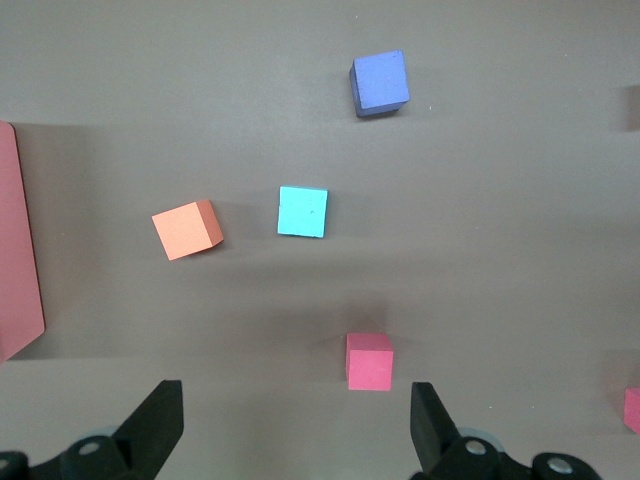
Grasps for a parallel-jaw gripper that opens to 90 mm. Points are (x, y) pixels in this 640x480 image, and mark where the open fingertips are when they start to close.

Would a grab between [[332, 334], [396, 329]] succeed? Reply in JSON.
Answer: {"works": false, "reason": "slips"}

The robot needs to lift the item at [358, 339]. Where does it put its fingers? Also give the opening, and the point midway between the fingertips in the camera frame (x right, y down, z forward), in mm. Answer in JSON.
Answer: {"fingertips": [[340, 359], [394, 361]], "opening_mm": 78, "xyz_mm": [63, 165, 551]}

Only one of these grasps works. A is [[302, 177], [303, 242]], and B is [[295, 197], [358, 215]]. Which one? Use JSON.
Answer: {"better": "A", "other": "finger_hits_object"}

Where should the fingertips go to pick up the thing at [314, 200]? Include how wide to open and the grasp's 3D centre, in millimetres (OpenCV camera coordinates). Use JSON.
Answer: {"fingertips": [[273, 206], [332, 213]], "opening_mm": 78, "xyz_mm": [-26, -45, 511]}

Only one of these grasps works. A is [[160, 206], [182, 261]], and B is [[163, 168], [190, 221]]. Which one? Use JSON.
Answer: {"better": "A", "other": "finger_hits_object"}

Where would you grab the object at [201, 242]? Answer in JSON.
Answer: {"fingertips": [[170, 200], [209, 255]]}

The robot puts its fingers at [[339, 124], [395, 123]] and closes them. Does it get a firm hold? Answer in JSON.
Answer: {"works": false, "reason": "slips"}

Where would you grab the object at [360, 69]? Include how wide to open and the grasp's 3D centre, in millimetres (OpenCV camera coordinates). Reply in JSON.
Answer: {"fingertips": [[346, 92], [409, 80]], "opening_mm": 80, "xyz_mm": [69, -198, 485]}

